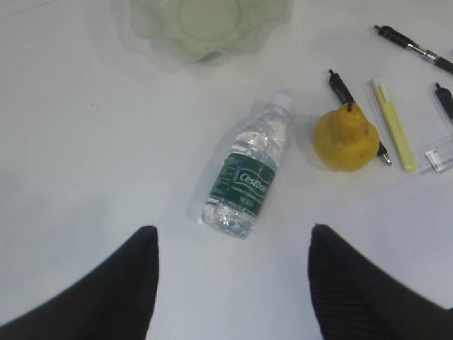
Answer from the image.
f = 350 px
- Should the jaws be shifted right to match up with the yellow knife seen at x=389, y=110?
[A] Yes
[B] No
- A
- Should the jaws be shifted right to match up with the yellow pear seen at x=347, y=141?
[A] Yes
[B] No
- A
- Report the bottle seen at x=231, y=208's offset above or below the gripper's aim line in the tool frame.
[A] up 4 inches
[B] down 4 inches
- B
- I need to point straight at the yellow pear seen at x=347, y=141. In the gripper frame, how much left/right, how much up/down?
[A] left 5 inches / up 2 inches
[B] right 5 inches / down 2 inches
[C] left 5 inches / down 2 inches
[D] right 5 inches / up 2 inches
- B
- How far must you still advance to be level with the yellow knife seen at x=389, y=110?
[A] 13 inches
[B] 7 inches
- A
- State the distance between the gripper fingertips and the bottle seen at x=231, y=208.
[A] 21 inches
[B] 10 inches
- B
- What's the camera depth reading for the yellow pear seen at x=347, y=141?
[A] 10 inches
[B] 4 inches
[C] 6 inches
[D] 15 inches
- D
